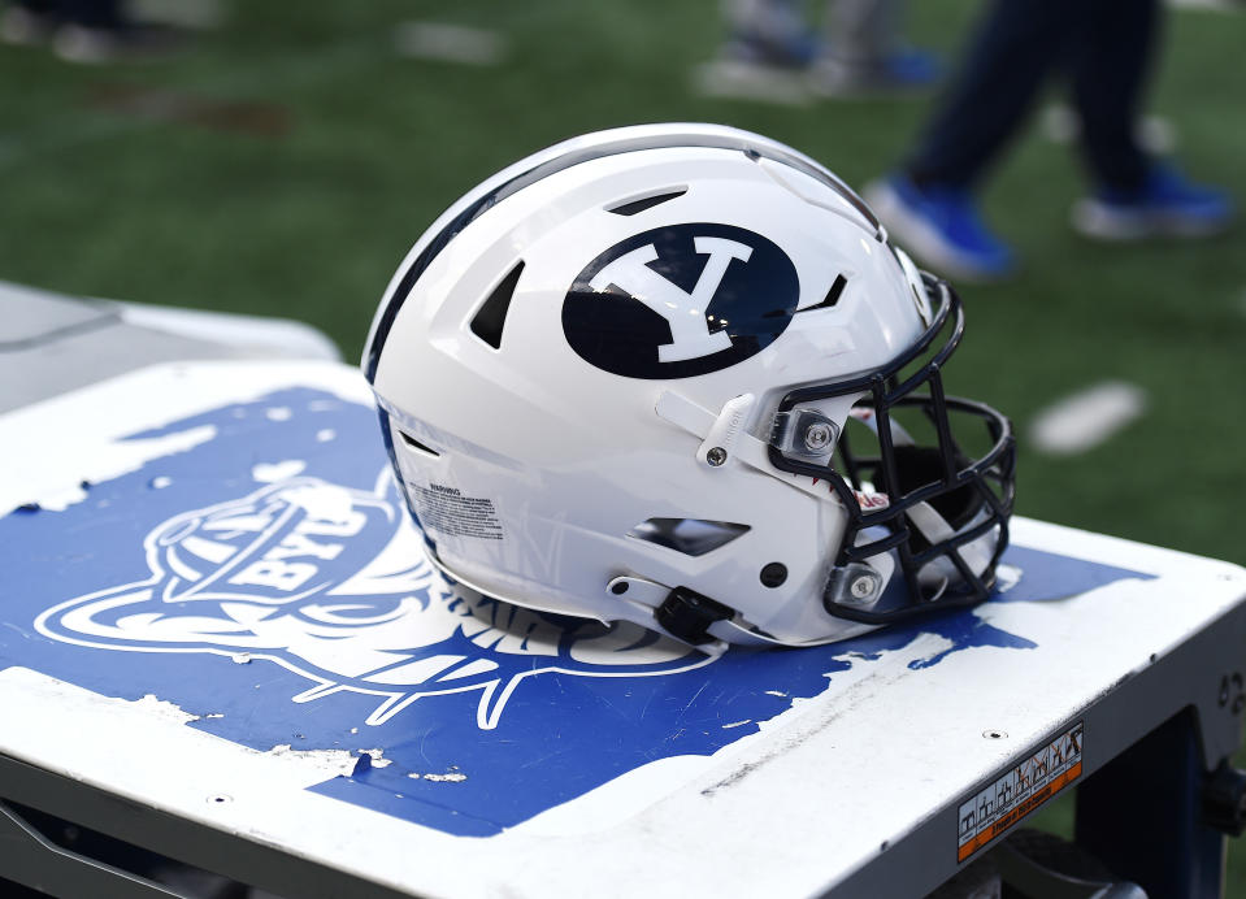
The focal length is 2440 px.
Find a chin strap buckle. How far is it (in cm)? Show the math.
Pixel: (690, 615)
Opposite edges: (654, 612), (732, 616)
Size in pixels = √((732 - 654)² + (616 - 612)²) = 78 px
Real size ≈ 3.9 cm
Depth = focal length · real size / size in pixels = 2440 · 3.9 / 78 = 122.0 cm
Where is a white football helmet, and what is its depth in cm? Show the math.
Pixel: (685, 395)
Opposite edges: (389, 291), (1007, 509)
Size in pixels = √((1007 - 389)² + (509 - 291)²) = 655 px
Real size ≈ 32.3 cm
Depth = focal length · real size / size in pixels = 2440 · 32.3 / 655 = 120.3 cm
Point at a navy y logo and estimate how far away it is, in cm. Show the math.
Pixel: (680, 302)
Opposite edges: (563, 325), (797, 281)
Size in pixels = √((797 - 563)² + (325 - 281)²) = 238 px
Real size ≈ 11.5 cm
Depth = focal length · real size / size in pixels = 2440 · 11.5 / 238 = 117.9 cm
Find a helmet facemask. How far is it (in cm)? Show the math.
Pixel: (907, 478)
Opposite edges: (917, 611), (923, 278)
Size in pixels = √((923 - 917)² + (611 - 278)²) = 333 px
Real size ≈ 16.9 cm
Depth = focal length · real size / size in pixels = 2440 · 16.9 / 333 = 123.8 cm
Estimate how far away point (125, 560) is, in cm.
129.9
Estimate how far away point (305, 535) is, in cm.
132.9
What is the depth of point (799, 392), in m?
1.183
